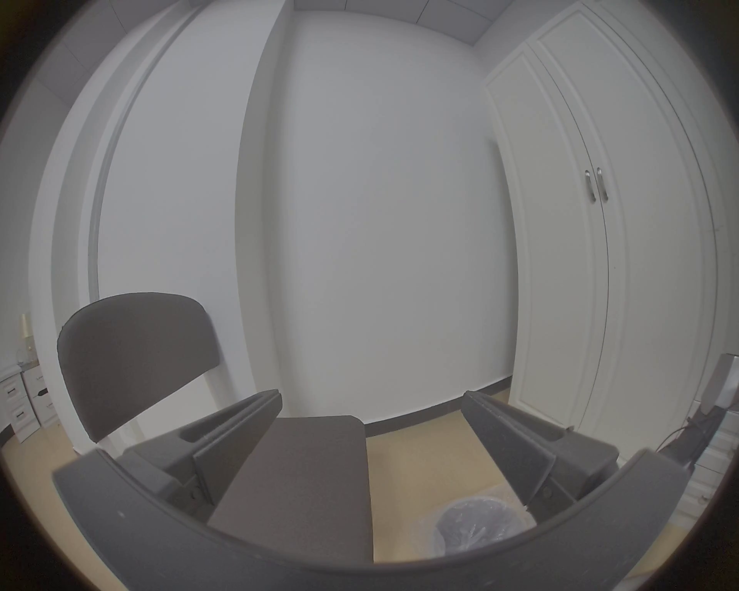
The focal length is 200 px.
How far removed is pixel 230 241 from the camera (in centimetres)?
44.2

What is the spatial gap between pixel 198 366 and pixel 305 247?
0.549m

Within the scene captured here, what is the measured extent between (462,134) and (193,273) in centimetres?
139.5

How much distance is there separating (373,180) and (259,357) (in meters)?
0.813

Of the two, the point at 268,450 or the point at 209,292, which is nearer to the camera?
the point at 268,450

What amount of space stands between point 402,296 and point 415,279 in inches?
4.01

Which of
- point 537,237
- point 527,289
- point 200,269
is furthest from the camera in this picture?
point 527,289

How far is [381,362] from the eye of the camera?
0.858m

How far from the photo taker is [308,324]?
776mm

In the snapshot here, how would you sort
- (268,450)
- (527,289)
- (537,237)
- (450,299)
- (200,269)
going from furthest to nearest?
(450,299)
(527,289)
(537,237)
(200,269)
(268,450)

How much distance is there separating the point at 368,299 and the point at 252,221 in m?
0.528

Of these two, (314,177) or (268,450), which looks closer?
(268,450)

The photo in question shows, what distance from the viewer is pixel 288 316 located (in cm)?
75.6

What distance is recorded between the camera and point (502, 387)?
1055 millimetres

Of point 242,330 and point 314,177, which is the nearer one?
point 242,330

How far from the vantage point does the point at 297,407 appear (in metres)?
0.787

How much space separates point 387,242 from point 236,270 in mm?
584

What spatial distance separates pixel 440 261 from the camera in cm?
88.8

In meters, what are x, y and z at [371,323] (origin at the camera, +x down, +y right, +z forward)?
(0.118, 0.009, 0.835)

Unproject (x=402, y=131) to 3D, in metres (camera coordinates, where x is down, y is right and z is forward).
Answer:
(-0.807, 0.162, 0.792)

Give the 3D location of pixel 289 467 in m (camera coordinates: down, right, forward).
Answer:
(0.339, -0.157, 0.298)

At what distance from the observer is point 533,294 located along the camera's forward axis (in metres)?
0.687

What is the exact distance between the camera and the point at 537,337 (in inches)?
26.57
